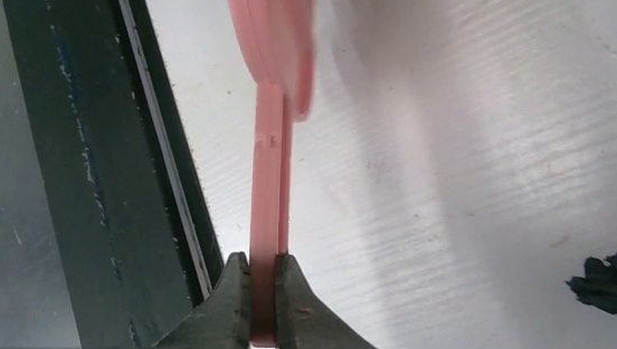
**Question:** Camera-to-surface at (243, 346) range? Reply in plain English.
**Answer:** Close to 8.0 centimetres.

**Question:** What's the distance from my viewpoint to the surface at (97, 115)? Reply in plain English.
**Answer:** Close to 35.0 centimetres.

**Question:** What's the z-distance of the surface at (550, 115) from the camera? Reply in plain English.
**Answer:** Looks like 19.7 centimetres.

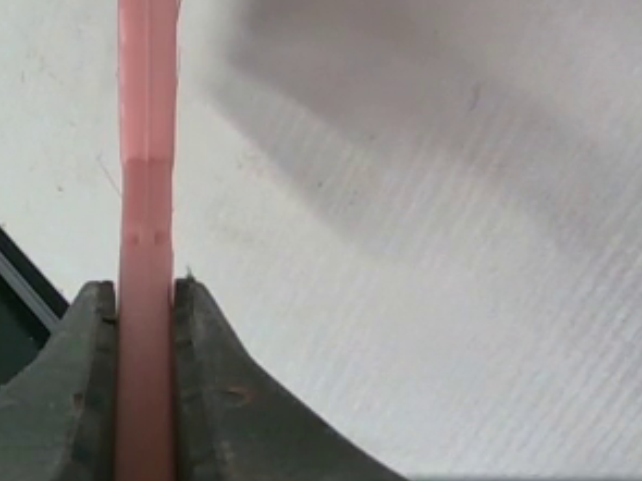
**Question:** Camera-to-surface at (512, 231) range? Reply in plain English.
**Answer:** Close to 25.9 centimetres.

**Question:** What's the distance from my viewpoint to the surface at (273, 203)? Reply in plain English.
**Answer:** Close to 30.5 centimetres.

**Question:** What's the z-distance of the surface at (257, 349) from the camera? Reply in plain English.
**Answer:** Looks like 32.2 centimetres.

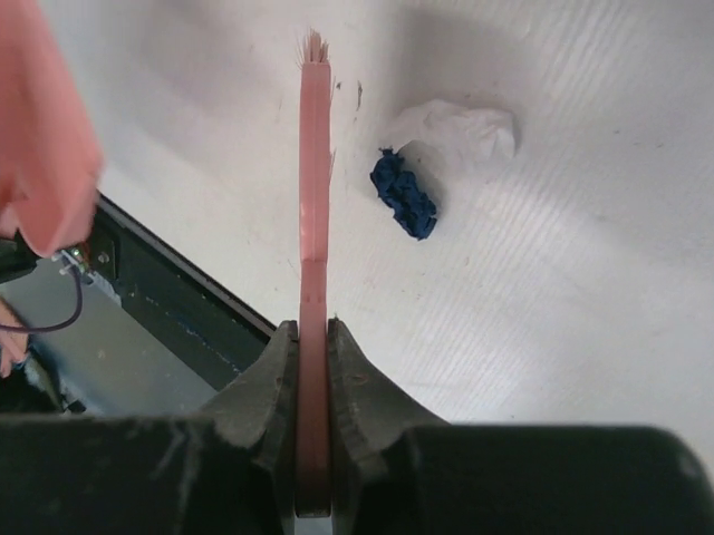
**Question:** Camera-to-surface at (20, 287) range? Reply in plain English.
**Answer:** Close to 78.9 centimetres.

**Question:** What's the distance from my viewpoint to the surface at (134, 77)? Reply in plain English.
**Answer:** Close to 41.2 centimetres.

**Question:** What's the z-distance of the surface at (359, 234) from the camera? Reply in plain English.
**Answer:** Looks like 35.6 centimetres.

